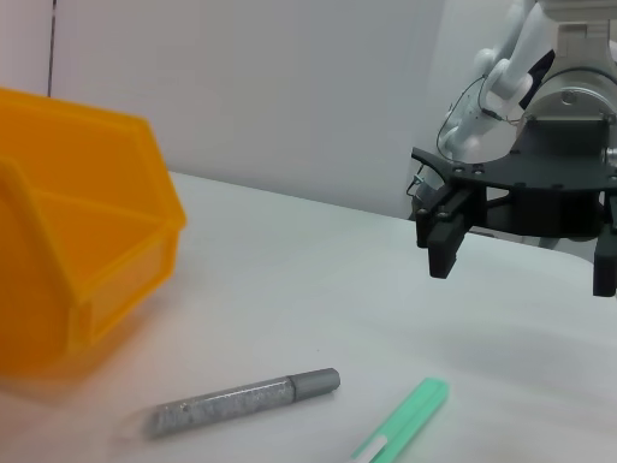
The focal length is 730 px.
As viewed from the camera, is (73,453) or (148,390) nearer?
(73,453)

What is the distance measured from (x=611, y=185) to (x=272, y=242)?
13.00 inches

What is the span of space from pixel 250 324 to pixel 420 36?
402mm

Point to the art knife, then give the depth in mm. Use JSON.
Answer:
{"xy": [395, 434], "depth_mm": 373}

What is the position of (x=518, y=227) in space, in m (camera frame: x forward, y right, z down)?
(0.381, 0.109, -0.002)

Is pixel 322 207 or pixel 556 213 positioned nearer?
pixel 556 213

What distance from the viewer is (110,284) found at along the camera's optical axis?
373mm

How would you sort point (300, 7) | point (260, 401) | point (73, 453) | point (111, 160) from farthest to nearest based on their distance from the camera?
point (300, 7) → point (111, 160) → point (260, 401) → point (73, 453)

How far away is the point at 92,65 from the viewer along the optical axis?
79.1 cm

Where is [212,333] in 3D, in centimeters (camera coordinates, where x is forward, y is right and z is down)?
(46.2, -6.1, 6.4)

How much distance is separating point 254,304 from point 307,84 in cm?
33.4

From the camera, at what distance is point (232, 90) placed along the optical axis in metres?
0.781

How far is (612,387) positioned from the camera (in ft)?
1.600

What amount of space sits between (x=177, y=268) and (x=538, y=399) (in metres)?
0.267

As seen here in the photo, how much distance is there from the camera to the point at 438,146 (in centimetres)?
205.1

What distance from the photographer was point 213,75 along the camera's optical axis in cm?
77.8

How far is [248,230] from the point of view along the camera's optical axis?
656 millimetres

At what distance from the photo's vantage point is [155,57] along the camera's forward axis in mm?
780

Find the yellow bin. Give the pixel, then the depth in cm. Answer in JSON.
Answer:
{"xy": [47, 237], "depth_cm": 33.6}
